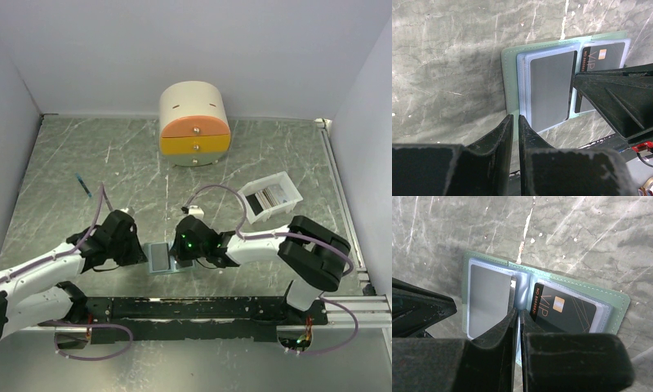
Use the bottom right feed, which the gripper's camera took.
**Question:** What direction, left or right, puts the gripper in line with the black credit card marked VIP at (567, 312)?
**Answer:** Right.

